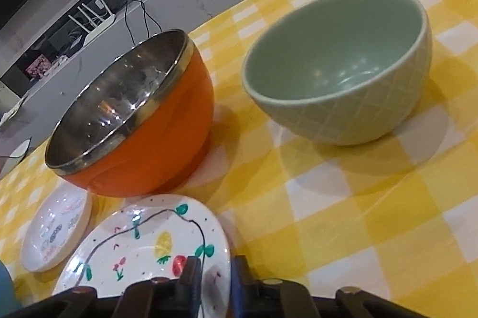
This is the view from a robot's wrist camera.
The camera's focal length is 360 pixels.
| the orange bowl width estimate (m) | 0.104 |
